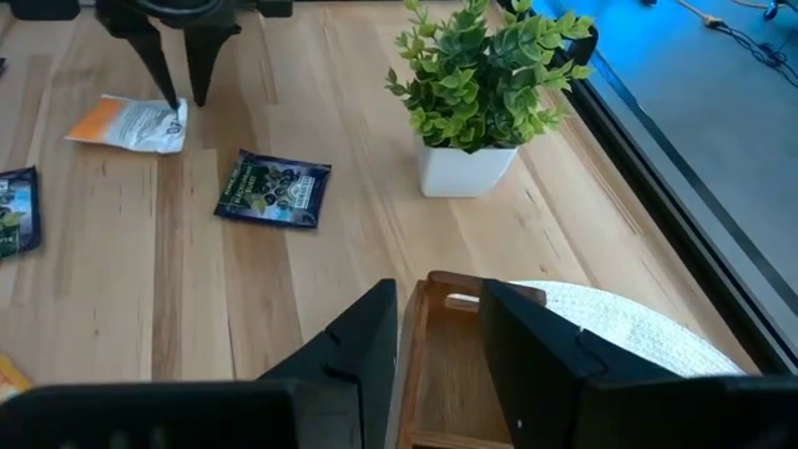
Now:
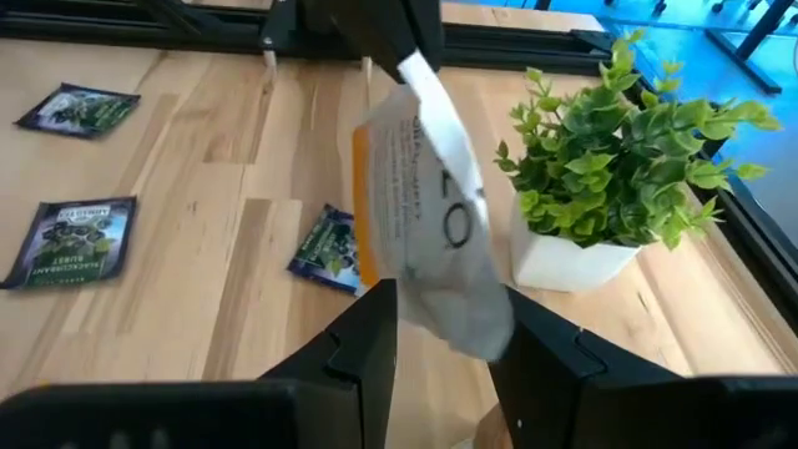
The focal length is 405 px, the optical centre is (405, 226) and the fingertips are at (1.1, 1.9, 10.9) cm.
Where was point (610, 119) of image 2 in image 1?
[474, 38]
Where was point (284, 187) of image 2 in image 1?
[196, 139]
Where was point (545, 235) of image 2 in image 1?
[438, 147]
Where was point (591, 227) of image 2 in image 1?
[472, 134]
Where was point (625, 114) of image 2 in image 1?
[485, 33]
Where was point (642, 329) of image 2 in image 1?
[531, 217]
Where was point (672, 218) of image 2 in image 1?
[528, 117]
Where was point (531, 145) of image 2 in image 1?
[418, 69]
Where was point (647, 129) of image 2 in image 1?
[503, 44]
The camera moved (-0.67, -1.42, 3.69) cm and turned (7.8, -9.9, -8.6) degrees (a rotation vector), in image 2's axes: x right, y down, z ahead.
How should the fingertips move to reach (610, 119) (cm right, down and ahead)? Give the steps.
Match in image 1: (474, 38)
Lens distortion: small
With the camera's turn undone = (474, 38) rotated by (-7.8, 9.9, 8.6) degrees = (567, 111)
Shift in x = 567 - 610 = -43 px
Pixels from centre = 567 - 405 = 162 px
Depth = (focal length * move right - pixels from centre * move ahead) / shift = (405 * (-0.67) - 162 * 3.69) / (-43) = (-271.35 - 597.78) / (-43) = -869.13 / (-43) = 20.2 cm
Right of the camera = (x - centre x) * depth / focal length = (610 - 405) * 20.2 / 405 = 10.2 cm
Down from the camera = (y - centre y) * depth / focal length = (119 - 226) * 20.2 / 405 = -5.3 cm
Offset = (right, down, depth) - fingertips = (10.2, -5.3, 20.2) - (1.1, 1.9, 10.9) = (9.1, -7.2, 9.3) cm
Between the fingers? no
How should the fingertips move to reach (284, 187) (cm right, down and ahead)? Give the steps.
Match in image 1: (196, 139)
Lens distortion: small, but there's too little parallax to triangulate reliably
Depth by eye ≈ 33.7 cm
Right of the camera = (x - centre x) * depth / focal length = (284 - 405) * 33.7 / 405 = -10.1 cm
Down from the camera = (y - centre y) * depth / focal length = (187 - 226) * 33.7 / 405 = -3.2 cm
Offset = (right, down, depth) - fingertips = (-10.1, -3.2, 33.7) - (1.1, 1.9, 10.9) = (-11.2, -5.1, 22.8) cm
Between the fingers? no
